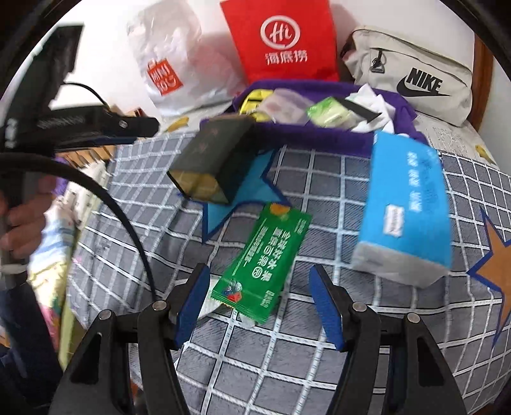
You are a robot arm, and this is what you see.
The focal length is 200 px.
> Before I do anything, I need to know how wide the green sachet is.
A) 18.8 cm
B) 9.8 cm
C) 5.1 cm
C) 5.1 cm
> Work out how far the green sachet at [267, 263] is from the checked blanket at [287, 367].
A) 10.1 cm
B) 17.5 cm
A) 10.1 cm
